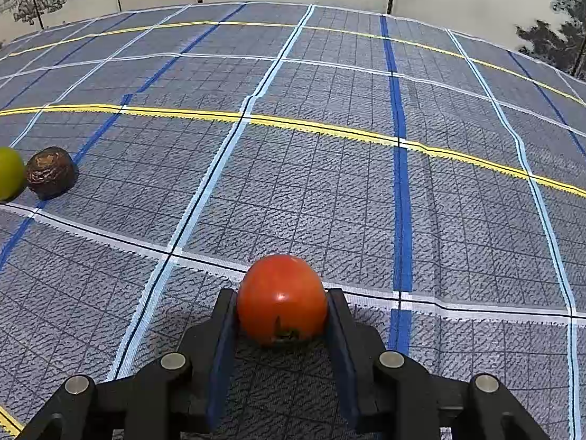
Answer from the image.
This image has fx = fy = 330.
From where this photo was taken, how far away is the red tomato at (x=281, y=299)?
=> 100 millimetres
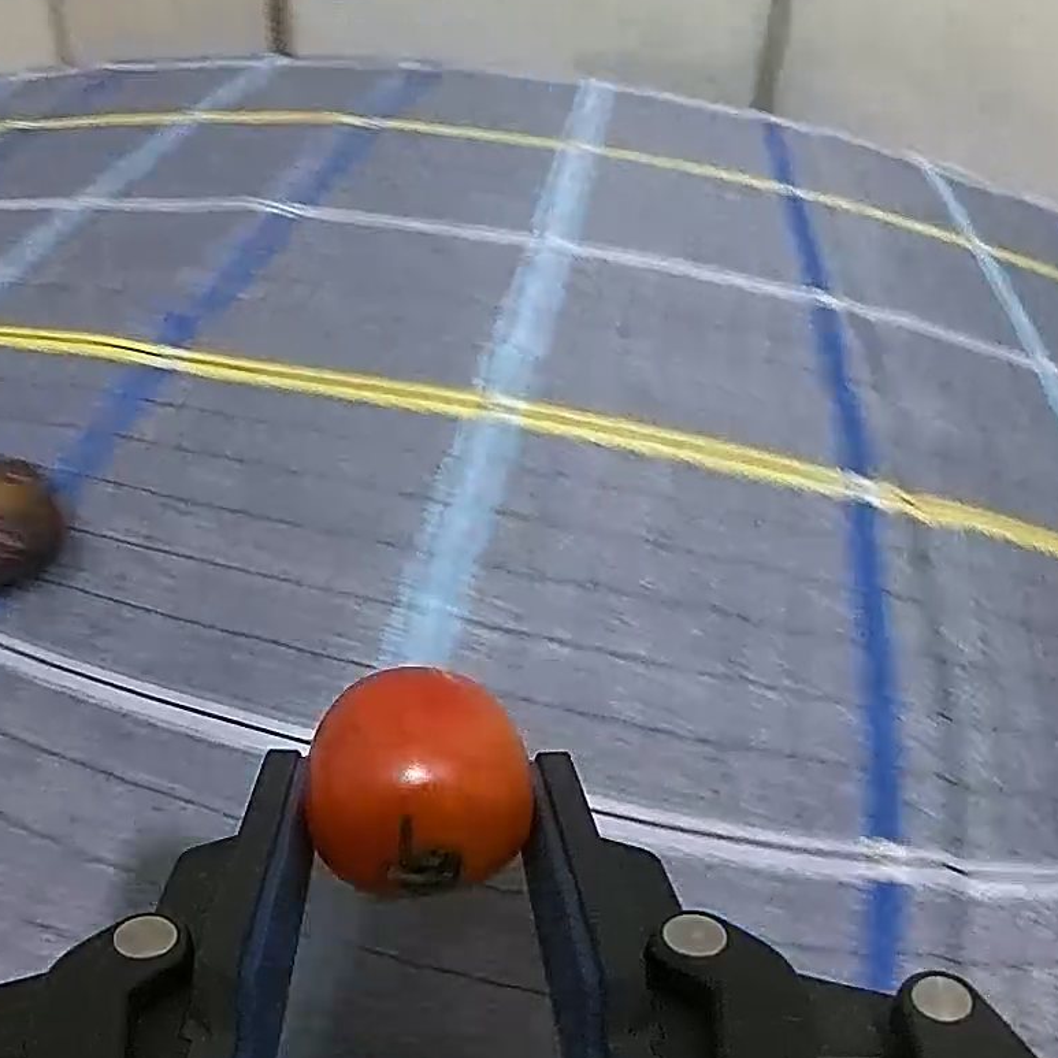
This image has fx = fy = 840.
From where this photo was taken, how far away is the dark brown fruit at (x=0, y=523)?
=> 177 millimetres
